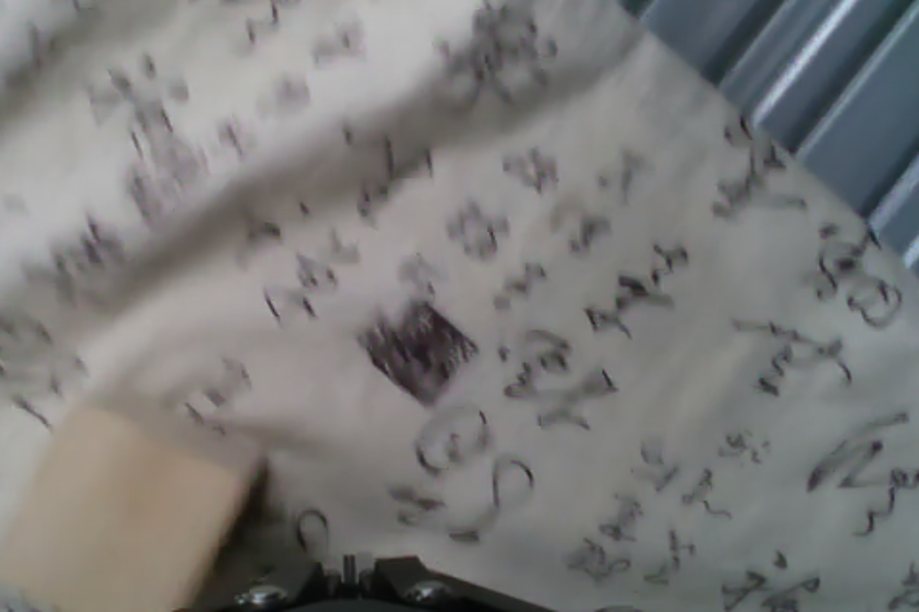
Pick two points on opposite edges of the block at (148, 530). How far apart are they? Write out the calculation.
True size ≈ 5.9 cm
Opposite edges: (37, 470), (212, 566)
Apparent size = √((212 - 37)² + (566 - 470)²) = 200 px
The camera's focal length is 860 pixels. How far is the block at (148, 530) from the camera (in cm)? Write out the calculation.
Depth = focal length · true size / apparent size = 860 · 5.9 / 200 = 25.4 cm
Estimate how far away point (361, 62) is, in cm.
31.1
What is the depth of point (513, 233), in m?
0.32
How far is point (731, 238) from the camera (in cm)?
32.1
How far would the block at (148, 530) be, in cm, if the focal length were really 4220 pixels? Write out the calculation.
Depth = focal length · true size / apparent size = 4220 · 5.9 / 200 = 124.5 cm
